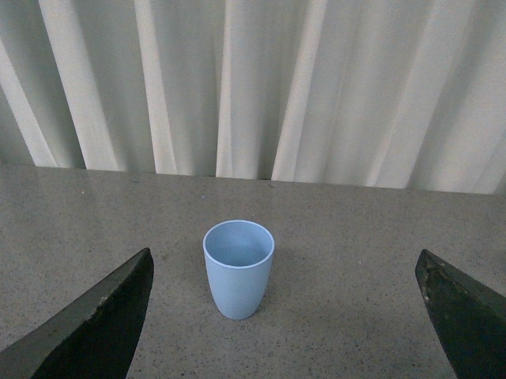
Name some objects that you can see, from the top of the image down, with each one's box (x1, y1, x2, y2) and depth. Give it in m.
white curtain: [0, 0, 506, 194]; 0.577 m
light blue cup: [203, 220, 274, 320]; 0.404 m

